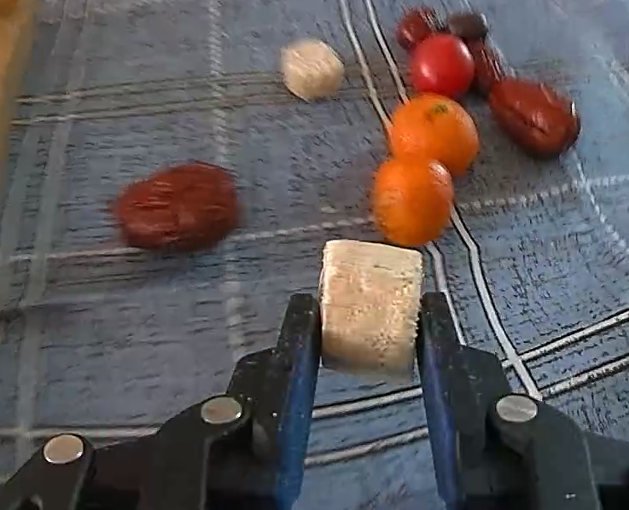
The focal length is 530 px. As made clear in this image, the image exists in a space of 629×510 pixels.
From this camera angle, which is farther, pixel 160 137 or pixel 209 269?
pixel 160 137

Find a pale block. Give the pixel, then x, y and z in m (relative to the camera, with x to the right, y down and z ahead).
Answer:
(370, 318), at (0.011, 0.013, 0.104)

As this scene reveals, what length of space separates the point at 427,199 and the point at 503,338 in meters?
0.05

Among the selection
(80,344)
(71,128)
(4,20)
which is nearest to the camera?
(80,344)

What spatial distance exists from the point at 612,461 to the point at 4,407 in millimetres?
160

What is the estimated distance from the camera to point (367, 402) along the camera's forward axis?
6.06 inches

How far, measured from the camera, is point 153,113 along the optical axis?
0.21m

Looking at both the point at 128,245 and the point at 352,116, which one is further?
the point at 352,116

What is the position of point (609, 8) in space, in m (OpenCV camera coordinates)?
(0.215, -0.175, 0.308)

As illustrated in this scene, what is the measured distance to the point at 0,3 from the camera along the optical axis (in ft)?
0.74

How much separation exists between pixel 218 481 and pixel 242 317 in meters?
0.09

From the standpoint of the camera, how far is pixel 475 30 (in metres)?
0.24

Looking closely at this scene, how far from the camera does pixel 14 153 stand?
19.4cm

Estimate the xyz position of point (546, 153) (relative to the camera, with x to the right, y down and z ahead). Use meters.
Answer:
(0.100, -0.042, 0.208)

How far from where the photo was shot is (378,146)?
0.21 meters

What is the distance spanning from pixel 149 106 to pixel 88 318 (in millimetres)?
102

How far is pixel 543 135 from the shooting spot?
20.4 centimetres

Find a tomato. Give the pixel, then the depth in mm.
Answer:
(441,65), 219 mm

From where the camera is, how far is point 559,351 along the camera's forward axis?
0.17 meters
